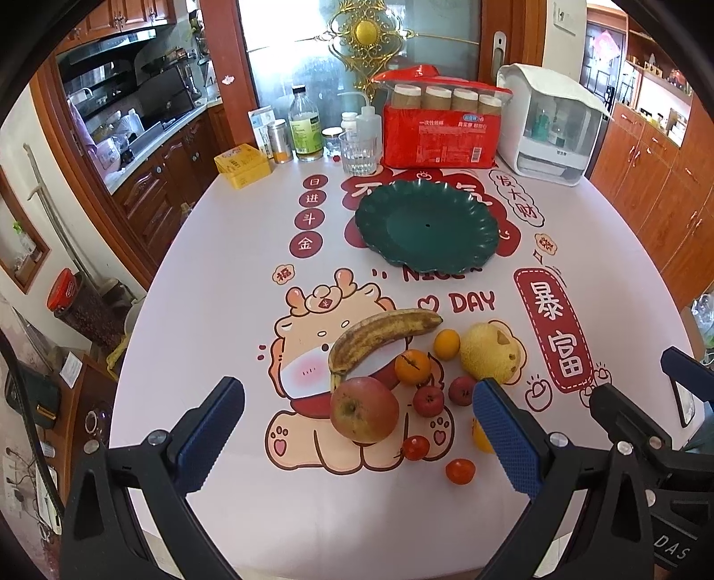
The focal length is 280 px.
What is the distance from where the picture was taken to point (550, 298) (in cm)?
35.0

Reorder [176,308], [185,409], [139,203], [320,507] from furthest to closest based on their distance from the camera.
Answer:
[139,203]
[176,308]
[185,409]
[320,507]

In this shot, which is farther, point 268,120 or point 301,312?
point 268,120

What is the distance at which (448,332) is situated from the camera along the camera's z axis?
304 mm

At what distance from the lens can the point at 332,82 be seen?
544 millimetres

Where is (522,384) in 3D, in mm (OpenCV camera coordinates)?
(206, 101, 283)

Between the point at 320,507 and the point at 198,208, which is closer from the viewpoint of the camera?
the point at 320,507

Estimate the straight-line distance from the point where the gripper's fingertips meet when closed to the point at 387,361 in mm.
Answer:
193

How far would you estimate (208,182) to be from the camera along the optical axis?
5.522ft

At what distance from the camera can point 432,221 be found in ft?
1.453

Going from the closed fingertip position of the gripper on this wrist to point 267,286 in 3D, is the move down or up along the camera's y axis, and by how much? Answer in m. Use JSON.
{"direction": "up", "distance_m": 0.059}

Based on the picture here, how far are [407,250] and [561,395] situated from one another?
0.308m

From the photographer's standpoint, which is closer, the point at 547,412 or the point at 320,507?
the point at 320,507

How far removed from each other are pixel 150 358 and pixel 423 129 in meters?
0.653

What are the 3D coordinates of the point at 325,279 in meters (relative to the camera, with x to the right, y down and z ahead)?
(-0.042, -0.032, 0.393)

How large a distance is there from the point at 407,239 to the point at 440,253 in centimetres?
5.8

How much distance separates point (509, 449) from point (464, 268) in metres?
0.317

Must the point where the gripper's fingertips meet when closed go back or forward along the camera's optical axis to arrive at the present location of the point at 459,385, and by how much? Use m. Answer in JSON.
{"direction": "forward", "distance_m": 0.136}

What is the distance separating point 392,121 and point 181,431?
0.587 metres

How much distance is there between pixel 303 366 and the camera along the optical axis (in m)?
0.319

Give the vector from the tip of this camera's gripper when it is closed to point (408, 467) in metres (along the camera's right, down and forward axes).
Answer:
(0.055, 0.137, 0.115)

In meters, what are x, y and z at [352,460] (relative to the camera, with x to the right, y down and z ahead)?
(-0.003, 0.166, 0.255)

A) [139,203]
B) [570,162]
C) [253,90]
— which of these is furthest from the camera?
[139,203]

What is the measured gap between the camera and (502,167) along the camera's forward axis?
57.9cm

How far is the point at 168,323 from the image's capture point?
0.366 metres

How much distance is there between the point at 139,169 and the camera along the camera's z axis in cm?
95.9

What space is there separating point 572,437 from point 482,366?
17.8cm
